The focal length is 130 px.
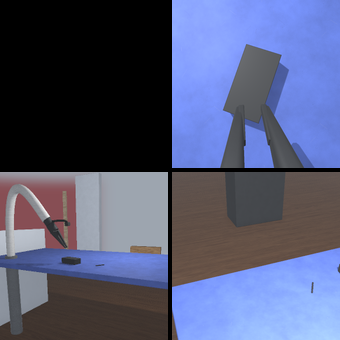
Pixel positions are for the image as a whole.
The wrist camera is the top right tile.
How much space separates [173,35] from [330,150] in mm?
356

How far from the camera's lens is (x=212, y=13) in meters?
0.240

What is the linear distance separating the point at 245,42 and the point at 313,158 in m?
0.235

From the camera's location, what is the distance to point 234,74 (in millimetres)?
233

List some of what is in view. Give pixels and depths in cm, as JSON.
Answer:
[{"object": "box", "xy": [252, 82], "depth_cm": 19.9}]

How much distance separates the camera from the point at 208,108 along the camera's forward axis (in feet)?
0.743

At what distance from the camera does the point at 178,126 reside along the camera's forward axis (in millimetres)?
221

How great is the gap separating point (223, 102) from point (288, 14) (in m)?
0.207

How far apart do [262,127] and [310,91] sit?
0.105m

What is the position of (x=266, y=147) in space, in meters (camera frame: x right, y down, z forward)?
(0.017, 0.111, 0.227)

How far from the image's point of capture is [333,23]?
0.817 feet

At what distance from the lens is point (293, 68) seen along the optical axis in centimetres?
23.9

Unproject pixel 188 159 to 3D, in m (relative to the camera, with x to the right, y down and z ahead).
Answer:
(-0.122, 0.136, 0.218)

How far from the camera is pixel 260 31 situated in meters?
0.242

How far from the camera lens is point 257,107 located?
0.645 feet
